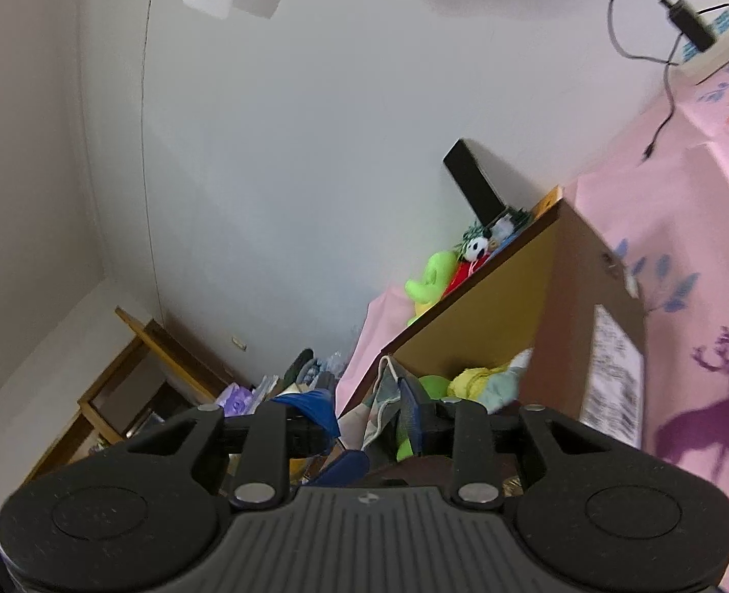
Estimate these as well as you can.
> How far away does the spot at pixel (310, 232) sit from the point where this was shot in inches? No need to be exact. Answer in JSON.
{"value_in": 41}
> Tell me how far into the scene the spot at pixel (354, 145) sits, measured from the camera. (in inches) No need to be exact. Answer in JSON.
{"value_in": 31}
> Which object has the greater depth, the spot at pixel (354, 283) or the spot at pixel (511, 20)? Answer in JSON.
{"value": "spot at pixel (354, 283)"}
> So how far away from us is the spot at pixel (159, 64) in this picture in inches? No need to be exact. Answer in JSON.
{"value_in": 33}
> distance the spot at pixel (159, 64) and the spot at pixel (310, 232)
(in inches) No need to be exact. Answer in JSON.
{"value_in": 28}
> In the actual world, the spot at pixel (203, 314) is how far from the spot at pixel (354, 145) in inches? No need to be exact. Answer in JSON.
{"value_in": 53}
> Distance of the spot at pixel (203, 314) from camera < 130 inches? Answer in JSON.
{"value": true}
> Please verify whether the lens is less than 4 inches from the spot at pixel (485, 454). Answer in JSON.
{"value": true}
